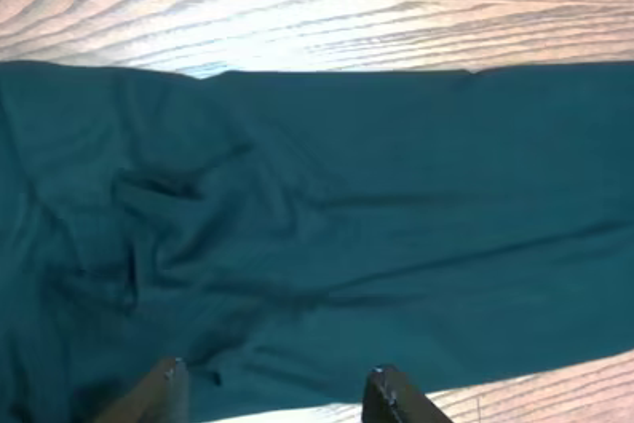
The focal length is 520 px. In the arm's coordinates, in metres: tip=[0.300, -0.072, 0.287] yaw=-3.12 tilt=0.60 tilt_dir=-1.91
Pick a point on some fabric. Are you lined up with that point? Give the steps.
Fabric: pixel (289, 229)
Going straight down, the gripper lands at: (184, 285)
Offset right in the image: about 0.079 m
Offset up in the image: about 0.042 m
Image right, in the arm's axes = (cos(yaw), sin(yaw)) = (cos(-3.12), sin(-3.12)) = (-1.000, -0.022)
Image up, in the arm's axes = (-sin(yaw), cos(yaw)) = (0.022, -1.000)
Move = offset right * image right + offset up * image up = 0.079 * (-1.000, -0.022) + 0.042 * (0.022, -1.000) = (-0.078, -0.044) m
New position = tip + move = (0.300, -0.072) + (-0.078, -0.044) = (0.222, -0.116) m
Length of the move = sqrt((-0.078)^2 + (-0.044)^2) = 0.090 m
Lined up (within 0.02 m)? 0.090 >= 0.02, so no
